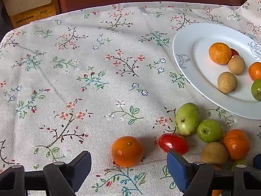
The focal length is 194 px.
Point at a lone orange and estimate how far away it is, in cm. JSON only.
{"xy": [127, 151], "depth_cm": 16.9}
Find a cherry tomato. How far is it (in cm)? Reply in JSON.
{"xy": [173, 143], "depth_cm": 18.3}
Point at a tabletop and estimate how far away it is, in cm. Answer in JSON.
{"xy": [68, 74], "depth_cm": 24.9}
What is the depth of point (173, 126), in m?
0.209
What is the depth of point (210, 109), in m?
0.223
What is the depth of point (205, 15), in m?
0.358
